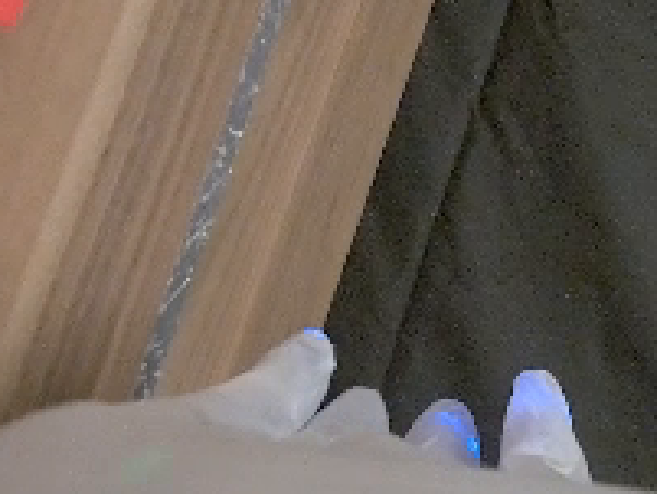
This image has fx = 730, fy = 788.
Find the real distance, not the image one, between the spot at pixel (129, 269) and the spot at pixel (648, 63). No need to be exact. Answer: 17 in
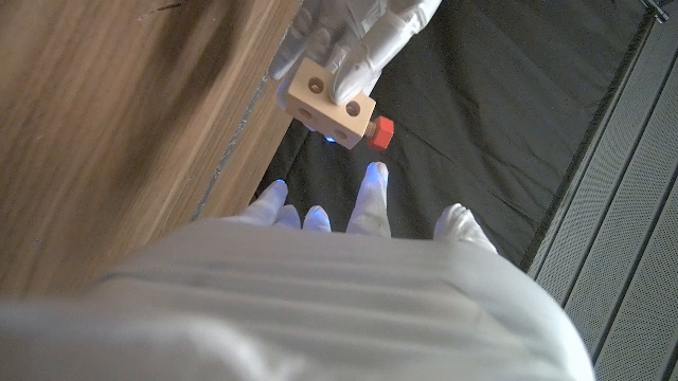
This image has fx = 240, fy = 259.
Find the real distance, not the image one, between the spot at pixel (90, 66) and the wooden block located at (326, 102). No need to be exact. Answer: 6 in
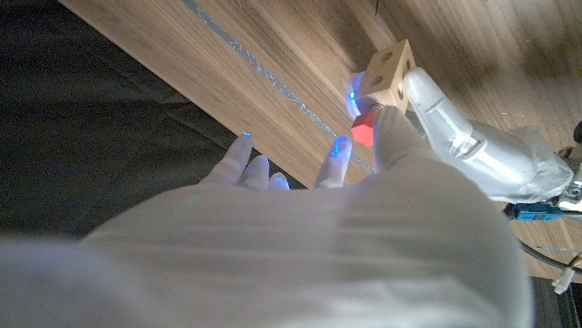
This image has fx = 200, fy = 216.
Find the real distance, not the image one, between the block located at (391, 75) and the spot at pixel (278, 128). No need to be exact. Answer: 14 in
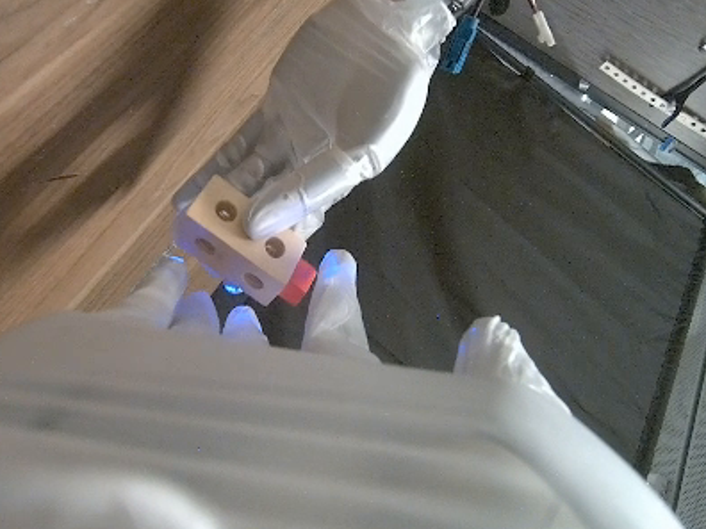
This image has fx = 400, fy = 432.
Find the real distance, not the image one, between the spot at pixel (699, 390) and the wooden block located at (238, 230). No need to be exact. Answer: 75 in
